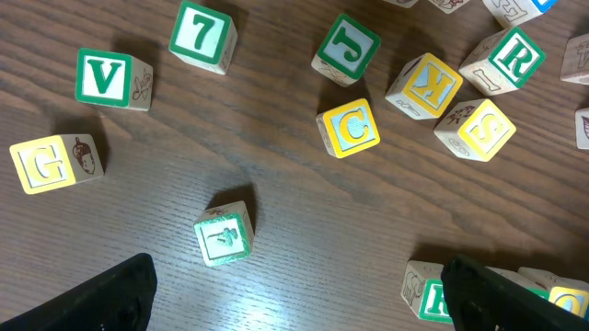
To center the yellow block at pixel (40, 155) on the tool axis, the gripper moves 0.15 metres to the left and 0.00 metres up.
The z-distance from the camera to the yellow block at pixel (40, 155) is 0.17 metres.
